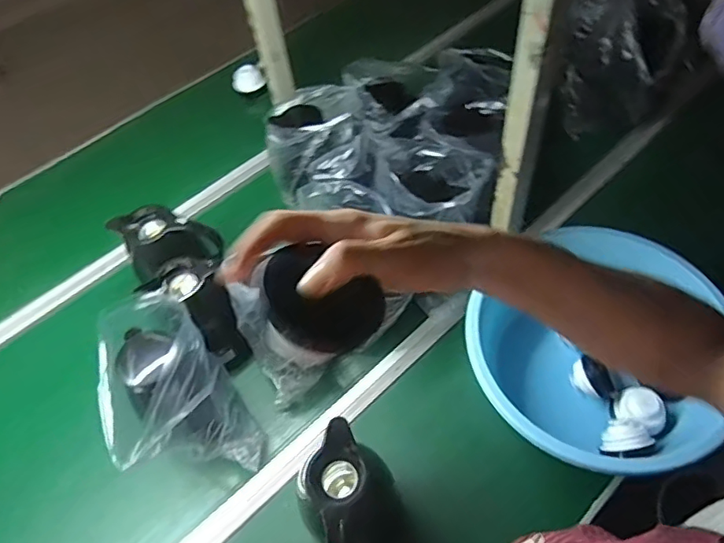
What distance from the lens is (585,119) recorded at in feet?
3.527

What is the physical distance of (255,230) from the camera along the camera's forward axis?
1.131 ft

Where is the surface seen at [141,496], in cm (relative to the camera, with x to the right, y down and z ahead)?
(-31.9, 32.6, 80.3)

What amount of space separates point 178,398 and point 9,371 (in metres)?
0.330

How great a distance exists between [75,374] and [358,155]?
548 mm

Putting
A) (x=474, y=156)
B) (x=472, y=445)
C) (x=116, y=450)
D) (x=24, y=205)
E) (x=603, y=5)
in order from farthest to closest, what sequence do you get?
(x=24, y=205) > (x=603, y=5) > (x=472, y=445) > (x=474, y=156) > (x=116, y=450)

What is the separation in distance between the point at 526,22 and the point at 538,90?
80 mm

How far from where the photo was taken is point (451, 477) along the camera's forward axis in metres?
0.939

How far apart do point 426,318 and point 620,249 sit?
0.310 meters

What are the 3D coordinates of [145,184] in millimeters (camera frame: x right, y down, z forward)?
(-498, -200, 1278)

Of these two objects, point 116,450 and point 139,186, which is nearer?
point 116,450

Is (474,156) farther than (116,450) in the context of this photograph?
Yes

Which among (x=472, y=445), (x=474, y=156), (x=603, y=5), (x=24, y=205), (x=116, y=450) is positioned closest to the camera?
(x=116, y=450)

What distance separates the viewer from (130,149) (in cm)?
125.1

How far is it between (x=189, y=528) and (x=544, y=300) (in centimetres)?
65.1

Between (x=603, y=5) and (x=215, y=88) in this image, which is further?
(x=215, y=88)

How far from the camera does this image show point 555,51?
107.6 centimetres

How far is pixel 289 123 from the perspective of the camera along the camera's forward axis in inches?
38.96

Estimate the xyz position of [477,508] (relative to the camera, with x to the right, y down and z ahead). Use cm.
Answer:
(19.3, 39.5, 91.1)

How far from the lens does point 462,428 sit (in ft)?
3.030

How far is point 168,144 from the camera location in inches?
50.08

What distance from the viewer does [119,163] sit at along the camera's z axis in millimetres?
1249

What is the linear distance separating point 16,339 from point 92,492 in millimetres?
255
